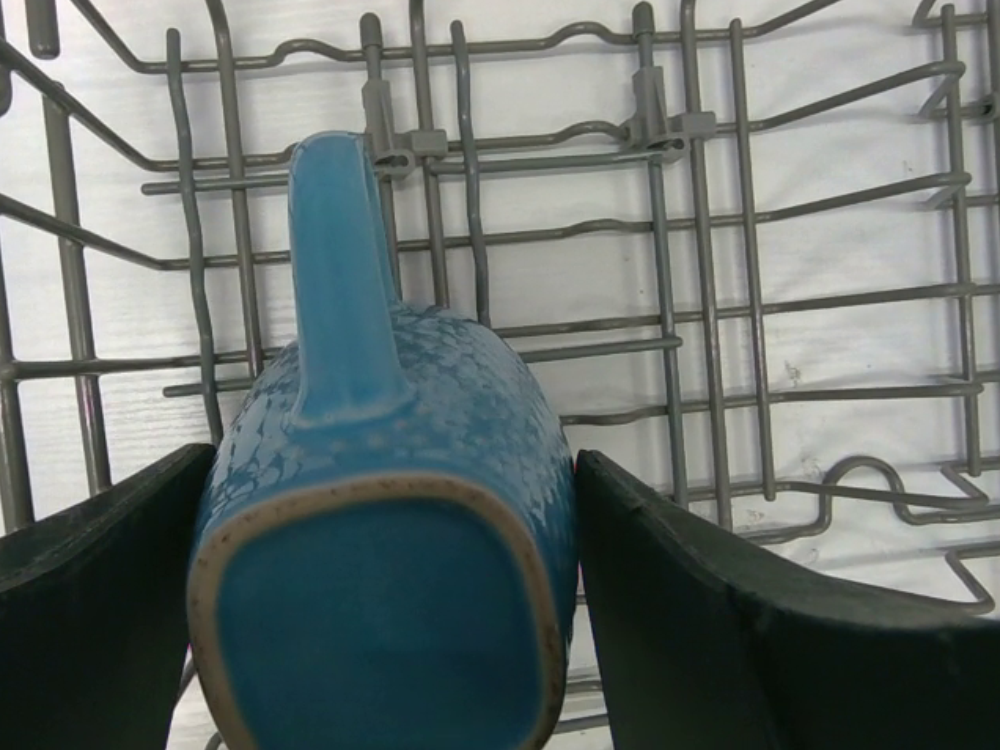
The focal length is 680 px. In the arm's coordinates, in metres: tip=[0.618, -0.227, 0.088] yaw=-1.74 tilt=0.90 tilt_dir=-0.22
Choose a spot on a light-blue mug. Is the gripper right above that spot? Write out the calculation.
Light-blue mug: at (382, 576)
Going straight down, the gripper lands at: (395, 461)
Offset right in the image ≈ -0.003 m
Offset up in the image ≈ -0.011 m
Image right, in the arm's axes = (cos(yaw), sin(yaw)) = (cos(-1.74), sin(-1.74)) = (-0.168, -0.986)
Image up, in the arm's axes = (-sin(yaw), cos(yaw)) = (0.986, -0.168)
Move = offset right * image right + offset up * image up = -0.003 * (-0.168, -0.986) + (-0.011) * (0.986, -0.168) = (-0.010, 0.005) m
New position = tip + move = (0.618, -0.227) + (-0.010, 0.005) = (0.608, -0.222) m
Distance to move = sqrt((-0.010)^2 + 0.005^2) = 0.011 m
Lined up (within 0.02 m)? 0.011 < 0.02, so yes
